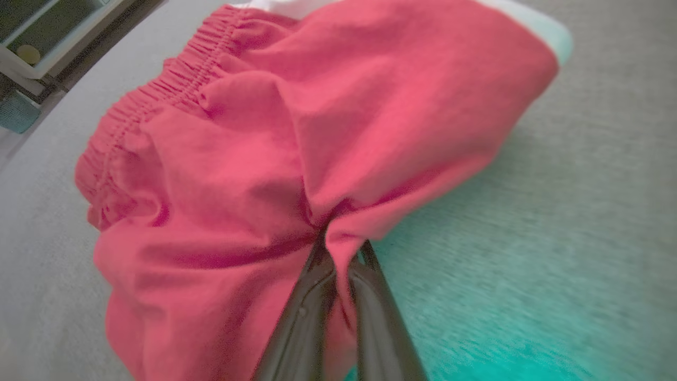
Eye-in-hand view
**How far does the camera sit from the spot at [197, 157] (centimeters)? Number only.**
9.1

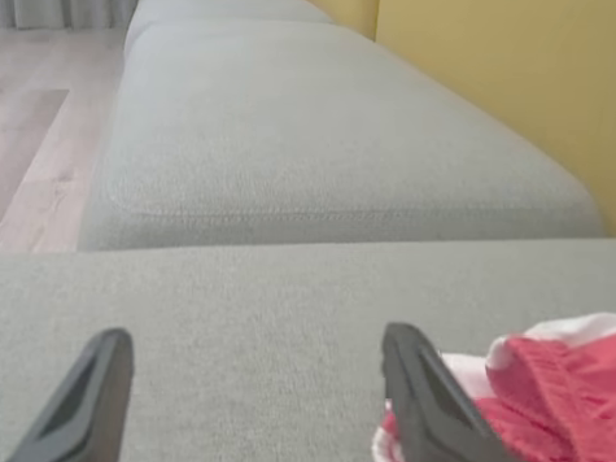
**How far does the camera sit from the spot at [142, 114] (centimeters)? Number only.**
82.9

